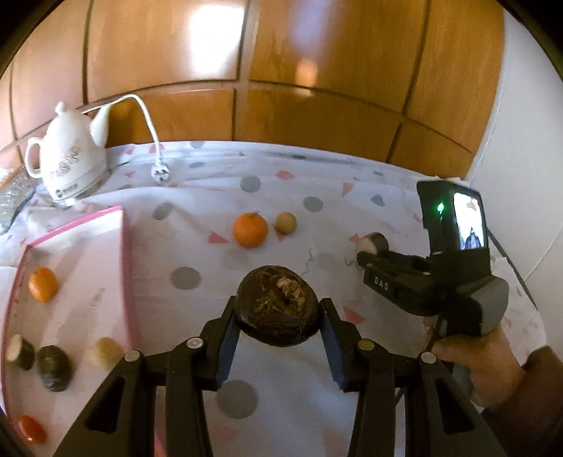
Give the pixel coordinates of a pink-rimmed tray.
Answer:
[121, 246]

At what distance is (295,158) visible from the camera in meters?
0.43

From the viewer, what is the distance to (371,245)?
24.0 centimetres

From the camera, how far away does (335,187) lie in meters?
0.34

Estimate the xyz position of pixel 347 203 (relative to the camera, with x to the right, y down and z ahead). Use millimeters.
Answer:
(111, -68, 338)

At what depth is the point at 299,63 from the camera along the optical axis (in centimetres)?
30.7

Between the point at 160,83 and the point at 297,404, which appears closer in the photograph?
the point at 297,404

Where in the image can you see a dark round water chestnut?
(277,309)

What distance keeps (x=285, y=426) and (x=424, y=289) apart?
0.14 meters

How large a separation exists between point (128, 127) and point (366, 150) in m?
0.56

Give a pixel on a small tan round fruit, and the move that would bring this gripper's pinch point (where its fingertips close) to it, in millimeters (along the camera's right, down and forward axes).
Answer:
(285, 221), offset (7, -62, 127)

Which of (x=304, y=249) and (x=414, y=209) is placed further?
(x=414, y=209)

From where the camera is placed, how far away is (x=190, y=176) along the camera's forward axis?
0.33m

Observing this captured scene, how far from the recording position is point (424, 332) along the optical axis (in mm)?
185

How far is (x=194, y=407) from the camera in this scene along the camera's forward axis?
0.04 meters

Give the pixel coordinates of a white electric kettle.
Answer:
[70,162]

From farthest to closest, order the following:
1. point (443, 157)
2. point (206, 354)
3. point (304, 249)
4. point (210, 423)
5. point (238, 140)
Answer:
point (443, 157) → point (238, 140) → point (304, 249) → point (210, 423) → point (206, 354)

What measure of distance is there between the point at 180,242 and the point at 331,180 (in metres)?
0.25

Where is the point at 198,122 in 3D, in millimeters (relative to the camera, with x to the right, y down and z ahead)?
(-168, -252, 371)

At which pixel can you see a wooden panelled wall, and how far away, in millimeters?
(282, 88), 348 millimeters

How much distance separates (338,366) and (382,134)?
527 mm

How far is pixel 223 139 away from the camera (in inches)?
16.05
